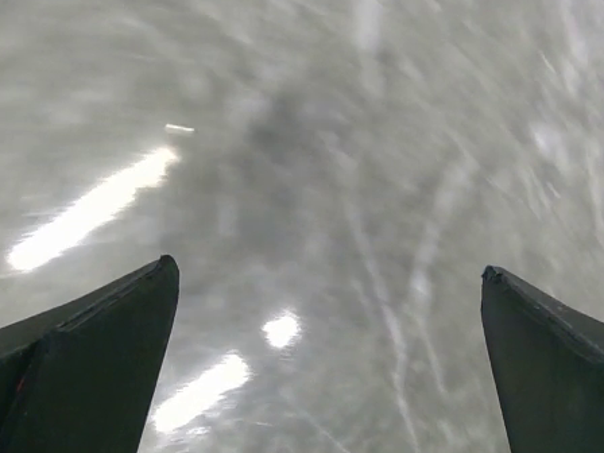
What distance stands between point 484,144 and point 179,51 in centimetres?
20.4

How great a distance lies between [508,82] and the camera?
0.348m

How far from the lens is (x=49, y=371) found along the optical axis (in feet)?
0.300

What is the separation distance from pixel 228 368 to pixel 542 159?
25.5 centimetres

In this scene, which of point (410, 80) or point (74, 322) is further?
point (410, 80)

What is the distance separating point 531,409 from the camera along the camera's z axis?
0.345ft

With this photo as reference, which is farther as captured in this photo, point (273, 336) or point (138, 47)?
point (273, 336)

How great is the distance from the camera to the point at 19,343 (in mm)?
91

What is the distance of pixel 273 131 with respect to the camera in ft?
1.053

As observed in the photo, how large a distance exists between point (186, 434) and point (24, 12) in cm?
25.6

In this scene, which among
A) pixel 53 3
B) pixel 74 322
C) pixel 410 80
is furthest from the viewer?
pixel 410 80

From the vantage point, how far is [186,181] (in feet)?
1.031

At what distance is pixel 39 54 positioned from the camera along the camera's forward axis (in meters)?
0.293

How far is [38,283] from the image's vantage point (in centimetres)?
30.5

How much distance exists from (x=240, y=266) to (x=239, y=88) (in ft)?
0.349

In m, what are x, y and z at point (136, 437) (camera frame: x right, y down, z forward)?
(-0.039, 0.050, 0.129)

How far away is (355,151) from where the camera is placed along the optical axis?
1.090 ft

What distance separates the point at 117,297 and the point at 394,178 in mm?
248

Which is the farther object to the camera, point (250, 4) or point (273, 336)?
point (273, 336)

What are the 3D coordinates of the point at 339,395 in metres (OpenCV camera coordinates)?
(0.025, 0.110, 0.346)

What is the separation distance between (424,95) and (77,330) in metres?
0.286

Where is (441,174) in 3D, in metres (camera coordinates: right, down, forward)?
(0.093, -0.035, 0.345)

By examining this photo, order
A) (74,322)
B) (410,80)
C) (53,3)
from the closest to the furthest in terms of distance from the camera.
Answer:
(74,322)
(53,3)
(410,80)
